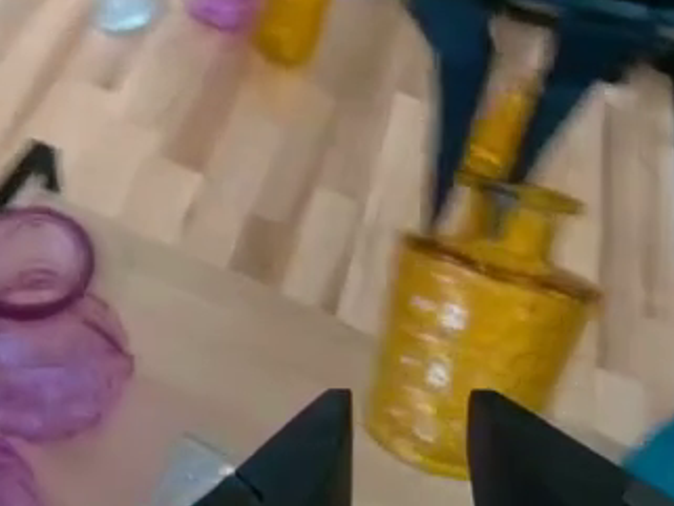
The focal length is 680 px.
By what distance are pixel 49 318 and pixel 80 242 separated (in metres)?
0.02

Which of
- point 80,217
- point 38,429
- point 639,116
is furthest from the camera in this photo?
point 639,116

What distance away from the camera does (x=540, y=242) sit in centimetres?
22.5

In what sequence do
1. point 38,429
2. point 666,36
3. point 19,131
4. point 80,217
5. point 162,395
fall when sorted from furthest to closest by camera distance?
1. point 19,131
2. point 80,217
3. point 162,395
4. point 38,429
5. point 666,36

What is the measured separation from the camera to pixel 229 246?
519mm

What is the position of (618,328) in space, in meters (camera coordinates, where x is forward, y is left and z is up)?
(0.581, -0.245, -0.066)

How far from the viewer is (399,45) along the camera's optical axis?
697 mm

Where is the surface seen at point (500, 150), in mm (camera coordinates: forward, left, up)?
(233, -56, 35)

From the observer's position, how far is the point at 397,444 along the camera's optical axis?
8.98 inches

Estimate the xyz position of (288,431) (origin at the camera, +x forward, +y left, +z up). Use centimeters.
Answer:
(8.4, 0.6, -2.2)

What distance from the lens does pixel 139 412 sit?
11.44 inches

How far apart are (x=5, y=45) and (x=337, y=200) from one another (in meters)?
0.29

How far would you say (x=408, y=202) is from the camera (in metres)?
0.59

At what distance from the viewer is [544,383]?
21.9 centimetres

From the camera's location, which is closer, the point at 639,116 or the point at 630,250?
the point at 630,250

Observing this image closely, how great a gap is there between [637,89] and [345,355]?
0.60 metres

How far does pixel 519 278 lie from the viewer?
21.4cm

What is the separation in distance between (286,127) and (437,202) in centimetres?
38.3

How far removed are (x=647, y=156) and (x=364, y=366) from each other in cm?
52.0

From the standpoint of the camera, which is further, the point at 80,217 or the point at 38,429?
the point at 80,217

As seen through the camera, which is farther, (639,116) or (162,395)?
(639,116)

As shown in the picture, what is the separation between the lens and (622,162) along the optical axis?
0.70m
